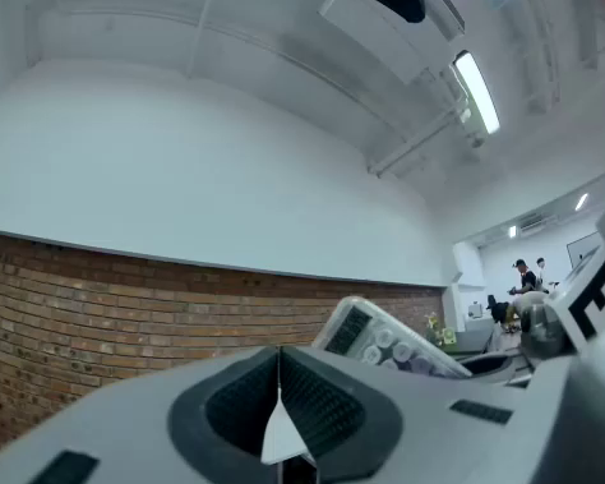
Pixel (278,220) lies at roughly 1.187 meters from the camera.
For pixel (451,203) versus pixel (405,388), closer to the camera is pixel (405,388).
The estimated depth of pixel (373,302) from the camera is 1.664 meters.
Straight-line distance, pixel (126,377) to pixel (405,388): 1.114 meters.
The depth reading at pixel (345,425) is 0.055 meters.
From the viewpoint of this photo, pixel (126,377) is 0.541 meters away.
